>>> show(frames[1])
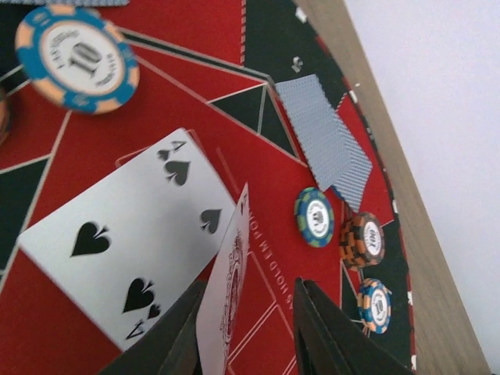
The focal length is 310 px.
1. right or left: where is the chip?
left
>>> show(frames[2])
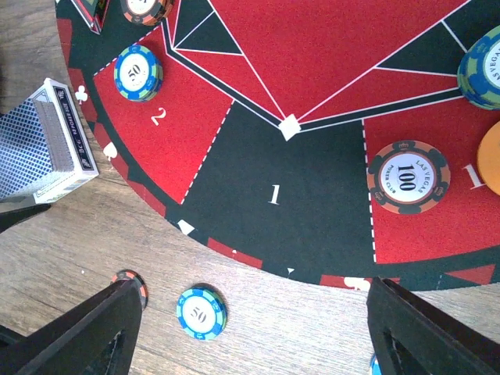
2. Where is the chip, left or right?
right
